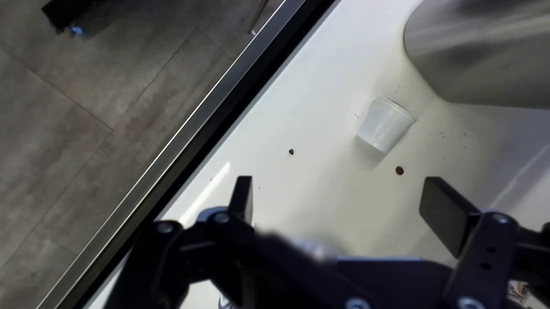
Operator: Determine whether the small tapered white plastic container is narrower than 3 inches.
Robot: Yes
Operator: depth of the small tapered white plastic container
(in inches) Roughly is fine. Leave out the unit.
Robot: 12
